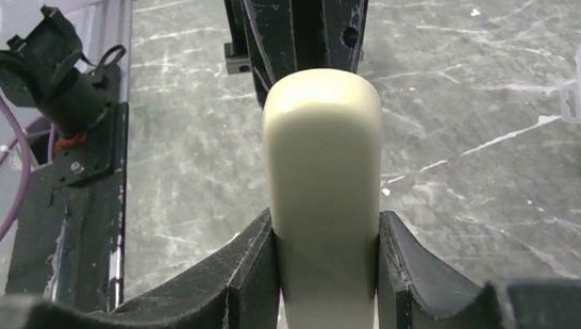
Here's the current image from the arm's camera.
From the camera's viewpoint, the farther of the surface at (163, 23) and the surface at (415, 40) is the surface at (163, 23).
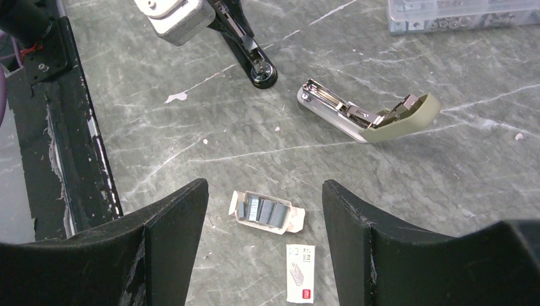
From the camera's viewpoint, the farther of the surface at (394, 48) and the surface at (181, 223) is the surface at (394, 48).
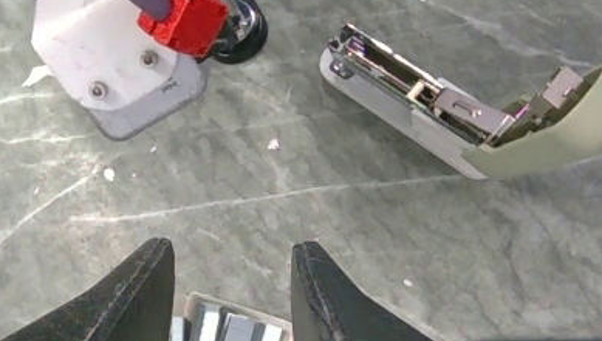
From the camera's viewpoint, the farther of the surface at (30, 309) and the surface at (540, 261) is the surface at (30, 309).
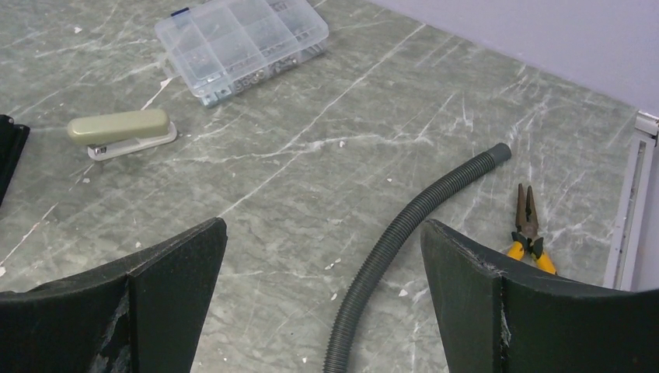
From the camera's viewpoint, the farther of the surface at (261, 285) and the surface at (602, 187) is the surface at (602, 187).
